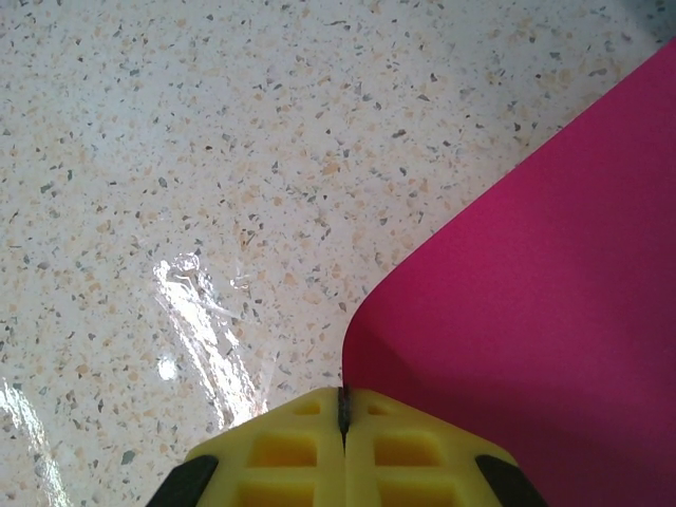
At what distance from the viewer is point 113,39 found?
0.159 m

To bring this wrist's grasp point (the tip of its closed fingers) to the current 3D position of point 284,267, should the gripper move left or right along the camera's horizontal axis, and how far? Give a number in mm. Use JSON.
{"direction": "left", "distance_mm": 19}

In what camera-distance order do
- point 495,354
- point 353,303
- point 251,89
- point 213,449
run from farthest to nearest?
point 251,89 > point 353,303 > point 495,354 > point 213,449

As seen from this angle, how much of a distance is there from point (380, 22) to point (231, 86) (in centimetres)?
5.6

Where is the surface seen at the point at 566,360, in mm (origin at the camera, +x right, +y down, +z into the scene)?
(56, 26, 102)

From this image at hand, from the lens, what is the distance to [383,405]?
80 mm

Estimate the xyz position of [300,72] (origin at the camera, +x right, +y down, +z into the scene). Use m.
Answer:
(-0.013, -0.064, 0.142)

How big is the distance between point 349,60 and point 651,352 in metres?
0.123

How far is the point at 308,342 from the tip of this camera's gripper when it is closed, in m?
0.034

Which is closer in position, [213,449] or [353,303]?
[213,449]

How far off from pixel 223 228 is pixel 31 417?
8.9 centimetres

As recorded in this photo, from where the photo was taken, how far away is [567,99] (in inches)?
4.90

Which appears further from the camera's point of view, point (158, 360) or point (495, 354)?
point (158, 360)

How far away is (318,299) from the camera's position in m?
0.126

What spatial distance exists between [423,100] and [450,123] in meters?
0.012

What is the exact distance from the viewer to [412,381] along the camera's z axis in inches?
4.15

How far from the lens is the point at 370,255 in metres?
0.126

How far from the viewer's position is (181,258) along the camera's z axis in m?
0.137

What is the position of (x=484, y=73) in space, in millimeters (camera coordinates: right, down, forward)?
(46, -59, 131)

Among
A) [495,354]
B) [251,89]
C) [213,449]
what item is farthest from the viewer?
[251,89]

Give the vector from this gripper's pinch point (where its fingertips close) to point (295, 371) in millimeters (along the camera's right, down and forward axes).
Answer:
(-15, -1, 31)

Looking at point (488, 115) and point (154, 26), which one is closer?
point (488, 115)

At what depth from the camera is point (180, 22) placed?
15.5 centimetres

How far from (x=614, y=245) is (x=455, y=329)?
4.6cm

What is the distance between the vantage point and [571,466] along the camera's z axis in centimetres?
10.0

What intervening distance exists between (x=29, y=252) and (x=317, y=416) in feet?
0.437

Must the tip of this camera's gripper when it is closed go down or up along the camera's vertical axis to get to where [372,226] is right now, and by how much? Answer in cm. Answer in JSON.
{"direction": "up", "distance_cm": 4.4}
